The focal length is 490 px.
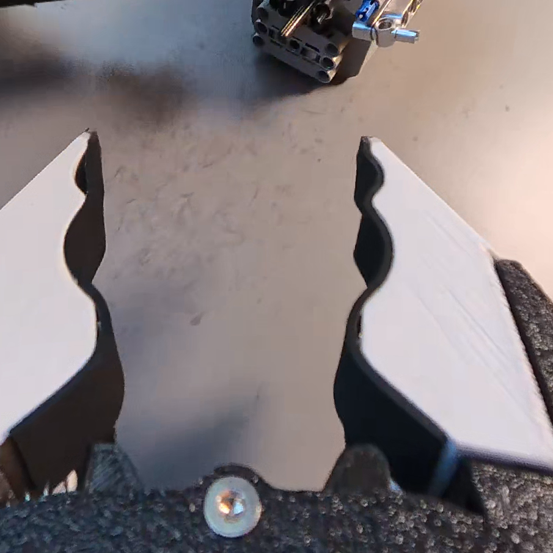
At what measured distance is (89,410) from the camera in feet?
0.235

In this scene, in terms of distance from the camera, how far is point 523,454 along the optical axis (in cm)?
6.9

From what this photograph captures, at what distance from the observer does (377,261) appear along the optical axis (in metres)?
0.103

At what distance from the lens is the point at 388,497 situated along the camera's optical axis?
5.9 cm

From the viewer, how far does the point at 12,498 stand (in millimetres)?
66

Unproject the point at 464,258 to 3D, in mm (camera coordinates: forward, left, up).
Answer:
(95, -34, 5)

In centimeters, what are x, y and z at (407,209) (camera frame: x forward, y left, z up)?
(10.5, -2.7, 1.5)

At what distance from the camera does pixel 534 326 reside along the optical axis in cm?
8.4

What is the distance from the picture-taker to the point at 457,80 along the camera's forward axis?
0.219 meters

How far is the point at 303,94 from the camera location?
206 mm

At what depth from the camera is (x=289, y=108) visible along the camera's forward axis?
8.02 inches

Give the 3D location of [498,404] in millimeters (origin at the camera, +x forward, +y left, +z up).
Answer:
(73, -29, -16)
